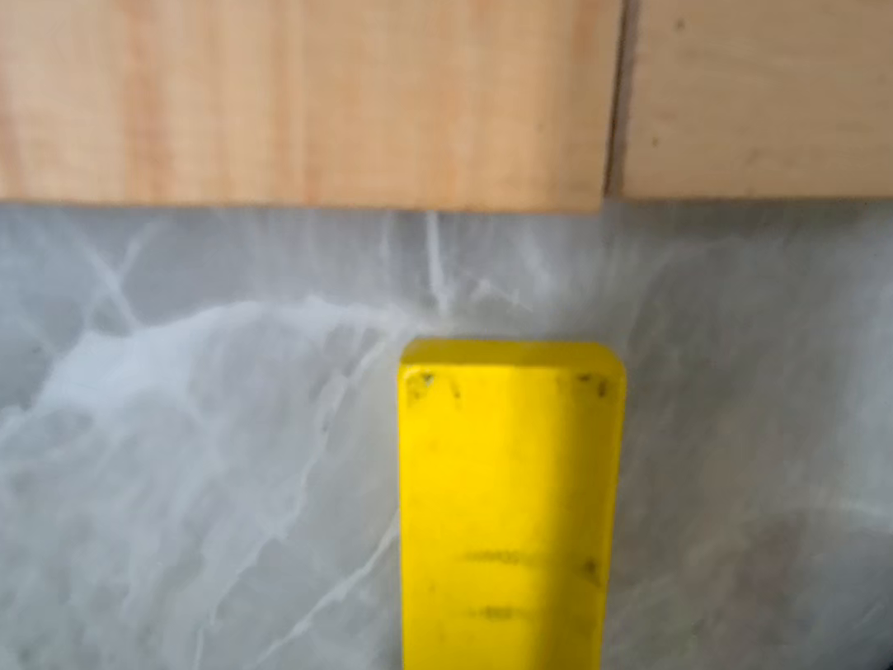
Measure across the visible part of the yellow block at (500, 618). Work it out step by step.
True span ≈ 2.9 cm
Edge pixels: (402, 618), (603, 618)
Span in the image = 603 − 402 = 201 px
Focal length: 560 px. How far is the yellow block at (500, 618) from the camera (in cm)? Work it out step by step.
Depth = focal length × true span ÷ span in the image = 560 × 2.9 ÷ 201 = 8.1 cm
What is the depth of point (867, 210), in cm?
9.8
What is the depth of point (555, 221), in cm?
8.2
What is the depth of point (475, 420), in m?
0.075
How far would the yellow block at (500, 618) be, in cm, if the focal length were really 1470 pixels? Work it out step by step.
Depth = focal length × true span ÷ span in the image = 1470 × 2.9 ÷ 201 = 21.2 cm
